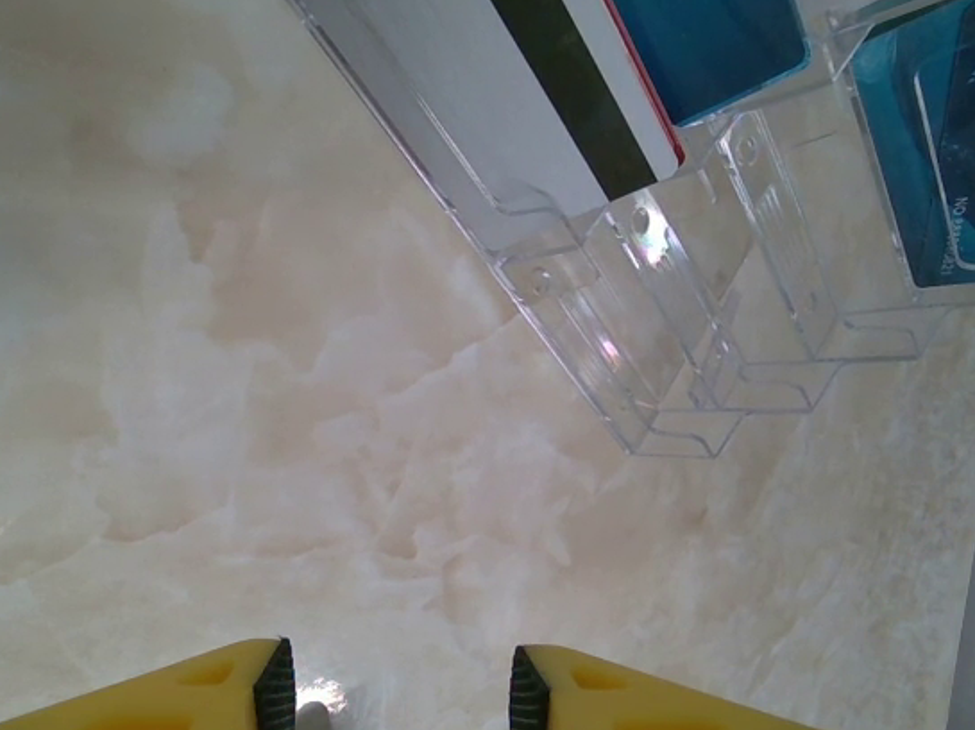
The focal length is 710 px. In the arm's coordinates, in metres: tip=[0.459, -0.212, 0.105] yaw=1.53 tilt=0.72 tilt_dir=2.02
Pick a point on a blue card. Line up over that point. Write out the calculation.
Blue card: at (714, 38)
Spot straight below the gripper: (174, 527)
Error right in the image ≈ 0.098 m
Error up in the image ≈ 0.108 m
Image right, in the arm's axes = (cos(yaw), sin(yaw)) = (cos(1.53), sin(1.53)) = (0.041, 0.999)
Image up, in the arm's axes = (-sin(yaw), cos(yaw)) = (-0.999, 0.041)
Move = error right × image right + error up × image up = 0.098 × (0.041, 0.999) + 0.108 × (-0.999, 0.041) = (-0.104, 0.102) m
Target = tip + move = (0.459, -0.212) + (-0.104, 0.102) = (0.355, -0.110) m
Distance to move = √((-0.104)² + 0.102²) = 0.146 m
Already lined up (within 0.02 m)? 0.146 ≥ 0.02, so no
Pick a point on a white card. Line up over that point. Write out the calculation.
White card: at (516, 76)
Spot straight below the gripper: (174, 527)
Error right in the image ≈ 0.070 m
Error up in the image ≈ 0.103 m
Image right, in the arm's axes = (cos(yaw), sin(yaw)) = (cos(1.53), sin(1.53)) = (0.041, 0.999)
Image up, in the arm's axes = (-sin(yaw), cos(yaw)) = (-0.999, 0.041)
Move = error right × image right + error up × image up = 0.070 × (0.041, 0.999) + 0.103 × (-0.999, 0.041) = (-0.100, 0.074) m
Target = tip + move = (0.459, -0.212) + (-0.100, 0.074) = (0.359, -0.138) m
Distance to move = √((-0.100)² + 0.074²) = 0.124 m
Already lined up (within 0.02 m)? 0.124 ≥ 0.02, so no
